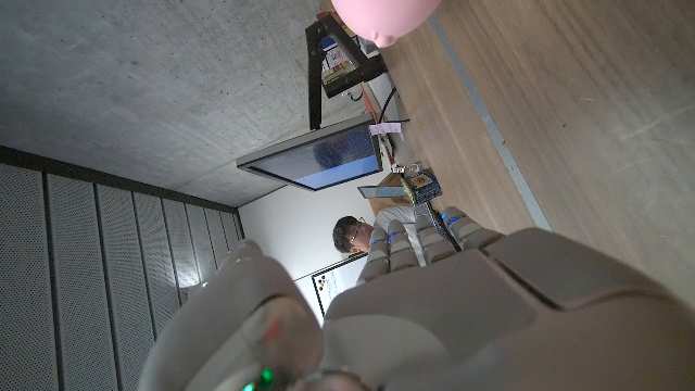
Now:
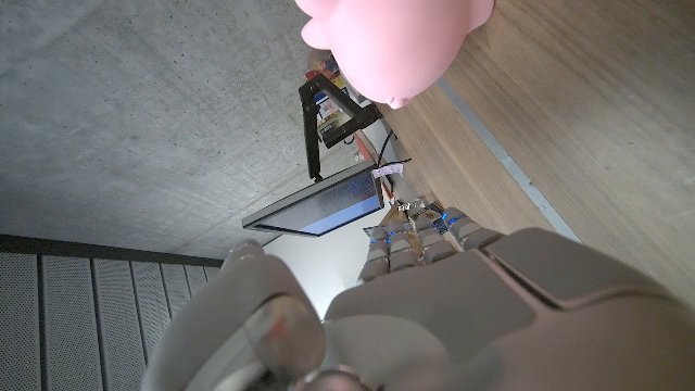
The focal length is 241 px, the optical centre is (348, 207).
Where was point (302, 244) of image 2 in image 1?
[298, 198]
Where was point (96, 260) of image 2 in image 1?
[99, 185]
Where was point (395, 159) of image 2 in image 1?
[397, 119]
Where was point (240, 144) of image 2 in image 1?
[244, 86]
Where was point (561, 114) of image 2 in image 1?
[534, 67]
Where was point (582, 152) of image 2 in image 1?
[546, 109]
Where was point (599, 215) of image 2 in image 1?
[553, 175]
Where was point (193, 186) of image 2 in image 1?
[195, 124]
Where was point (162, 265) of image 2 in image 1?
[163, 200]
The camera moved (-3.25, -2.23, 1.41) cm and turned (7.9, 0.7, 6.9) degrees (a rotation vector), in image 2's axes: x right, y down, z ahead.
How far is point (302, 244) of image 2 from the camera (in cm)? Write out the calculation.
Match in image 1: (298, 198)
Lens distortion: small
With the camera's turn undone = (298, 198) rotated by (-7.9, -0.7, -6.9) degrees = (296, 238)
Disparity in x = 296 - 302 = -6 px, too small to triangulate
Estimated depth ~ 248.0 cm
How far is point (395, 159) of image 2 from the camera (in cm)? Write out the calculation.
Match in image 1: (397, 119)
Lens distortion: small
With the camera's turn undone = (397, 119) rotated by (-7.9, -0.7, -6.9) degrees = (384, 150)
Disparity in x = 384 - 395 = -11 px
Pixels from centre = 384 - 348 = 36 px
Depth = (focal length * move right - pixels from centre * move ahead) / disparity = (241 * (-3.25) - 36 * 1.41) / (-11) = (-783.25 - 50.76) / (-11) = -834.01 / (-11) = 75.8 cm
